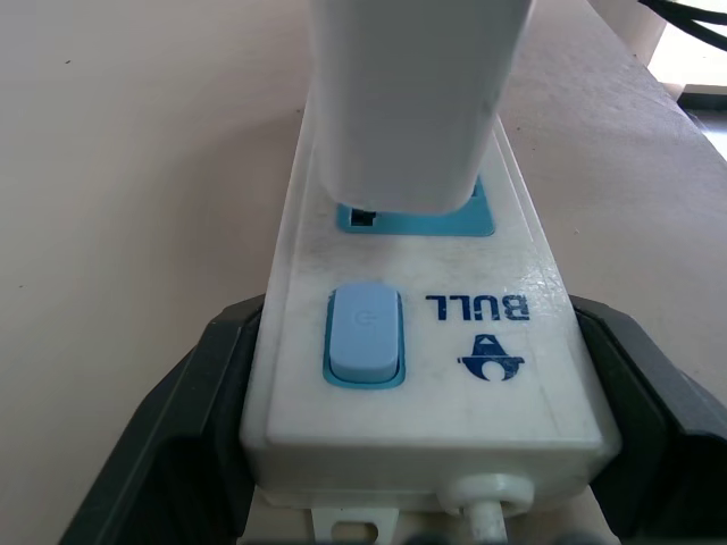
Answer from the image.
1. Distance of the blue socket panel at (478, 217) from camera < 20 cm?
A) Yes
B) No
A
2. How far into the scene is the white charger at (410, 102), counting from the camera?
A) 9.0 cm
B) 6.1 cm
B
3. How far into the scene is point (473, 483), counting from the camera?
A) 2.4 cm
B) 3.4 cm
C) 7.0 cm
D) 4.9 cm
C
